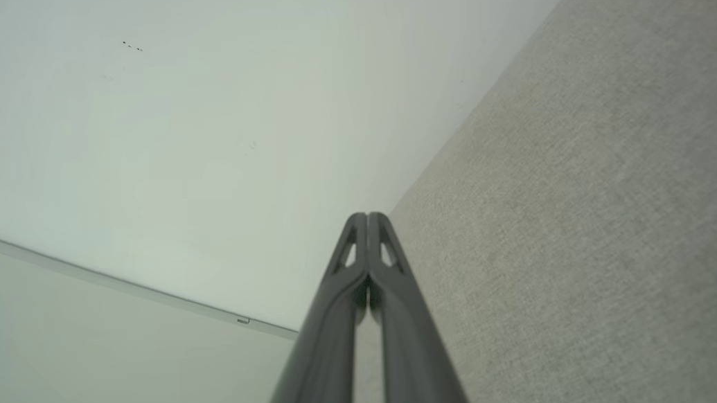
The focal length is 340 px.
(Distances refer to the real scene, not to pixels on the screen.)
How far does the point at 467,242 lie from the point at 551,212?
82 mm

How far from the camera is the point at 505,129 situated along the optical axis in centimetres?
30.9

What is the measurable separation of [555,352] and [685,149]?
122 mm

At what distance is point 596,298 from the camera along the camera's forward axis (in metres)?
0.170

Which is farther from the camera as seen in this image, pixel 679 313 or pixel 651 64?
pixel 651 64

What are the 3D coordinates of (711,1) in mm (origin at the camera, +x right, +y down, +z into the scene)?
(195, -111, 172)

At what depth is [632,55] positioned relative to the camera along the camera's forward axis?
0.209m

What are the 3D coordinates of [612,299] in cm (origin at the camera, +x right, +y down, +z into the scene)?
(12.6, 4.9, 16.2)

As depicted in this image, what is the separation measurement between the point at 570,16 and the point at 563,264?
23.7 cm

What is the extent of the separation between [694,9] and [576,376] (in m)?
0.216

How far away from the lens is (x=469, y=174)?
1.105 feet

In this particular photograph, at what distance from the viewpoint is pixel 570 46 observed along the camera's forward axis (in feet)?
0.896

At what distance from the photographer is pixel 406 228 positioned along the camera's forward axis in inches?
16.73

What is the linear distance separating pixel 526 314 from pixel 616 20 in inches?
8.62

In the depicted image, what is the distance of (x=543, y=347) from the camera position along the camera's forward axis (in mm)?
186

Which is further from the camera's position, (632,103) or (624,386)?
(632,103)

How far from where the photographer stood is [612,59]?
0.223 m

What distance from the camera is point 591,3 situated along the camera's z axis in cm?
27.2

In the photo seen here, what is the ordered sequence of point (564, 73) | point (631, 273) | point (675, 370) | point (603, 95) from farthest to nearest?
point (564, 73)
point (603, 95)
point (631, 273)
point (675, 370)

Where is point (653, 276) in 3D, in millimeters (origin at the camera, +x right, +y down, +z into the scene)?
(137, 35, 150)

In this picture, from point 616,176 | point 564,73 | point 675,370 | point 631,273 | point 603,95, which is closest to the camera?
point 675,370

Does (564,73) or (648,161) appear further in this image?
(564,73)
